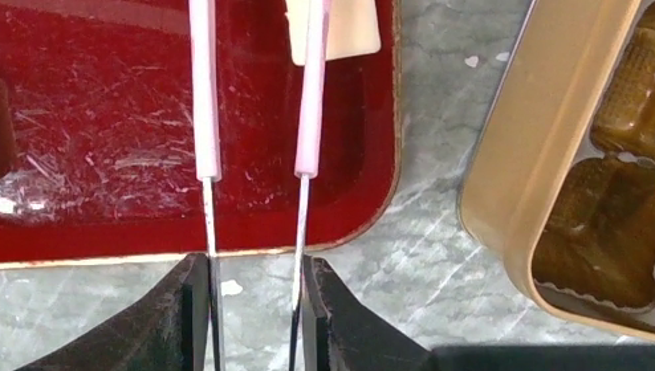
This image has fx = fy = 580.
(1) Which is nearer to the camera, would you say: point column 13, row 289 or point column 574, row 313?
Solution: point column 574, row 313
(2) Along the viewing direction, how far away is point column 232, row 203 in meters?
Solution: 0.208
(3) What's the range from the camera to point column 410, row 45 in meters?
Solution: 0.202
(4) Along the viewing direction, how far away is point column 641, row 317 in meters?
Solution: 0.177
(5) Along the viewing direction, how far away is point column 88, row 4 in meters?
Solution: 0.185
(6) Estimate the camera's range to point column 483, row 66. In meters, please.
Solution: 0.207
